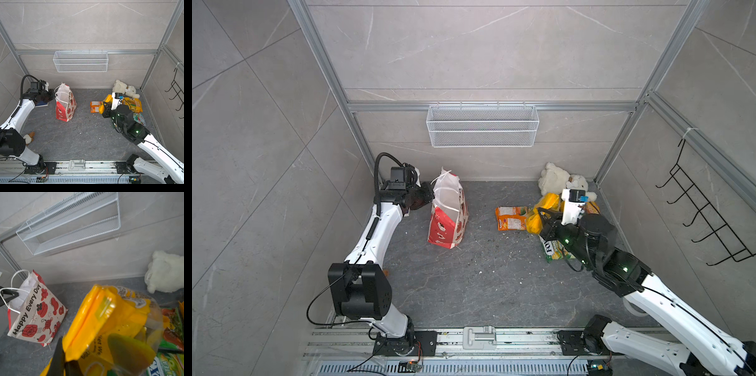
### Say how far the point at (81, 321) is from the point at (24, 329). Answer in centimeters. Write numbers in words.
thirty-five centimetres

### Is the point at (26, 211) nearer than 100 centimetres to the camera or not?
yes

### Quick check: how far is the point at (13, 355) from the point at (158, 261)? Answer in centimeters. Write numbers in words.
seventy-six centimetres

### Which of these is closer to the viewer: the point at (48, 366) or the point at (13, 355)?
the point at (48, 366)

